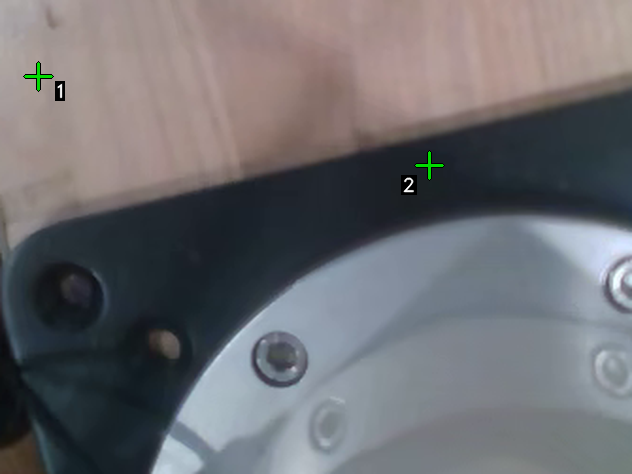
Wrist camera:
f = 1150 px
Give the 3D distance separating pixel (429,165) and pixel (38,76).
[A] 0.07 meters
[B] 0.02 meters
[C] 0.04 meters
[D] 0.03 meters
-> [A] 0.07 meters
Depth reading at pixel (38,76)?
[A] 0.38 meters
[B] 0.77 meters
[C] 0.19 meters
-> [C] 0.19 meters
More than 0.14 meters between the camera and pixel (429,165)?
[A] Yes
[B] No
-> [A] Yes
